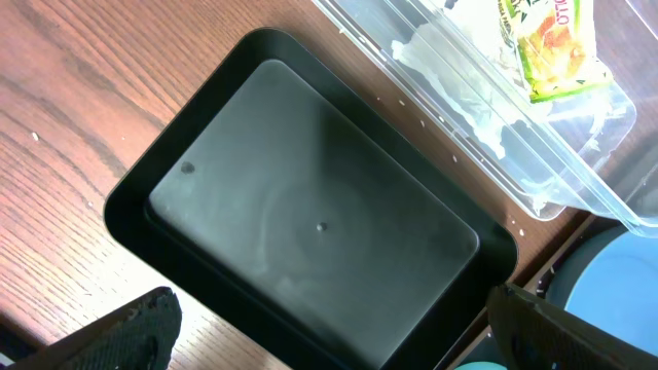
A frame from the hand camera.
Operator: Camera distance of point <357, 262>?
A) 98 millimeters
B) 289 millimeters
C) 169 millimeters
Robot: B
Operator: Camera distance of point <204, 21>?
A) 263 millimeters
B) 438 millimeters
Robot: A
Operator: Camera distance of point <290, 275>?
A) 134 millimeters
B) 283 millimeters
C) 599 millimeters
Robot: B
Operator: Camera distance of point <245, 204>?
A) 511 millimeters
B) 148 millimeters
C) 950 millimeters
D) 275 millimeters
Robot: D
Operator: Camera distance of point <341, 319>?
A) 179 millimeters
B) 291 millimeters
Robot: B
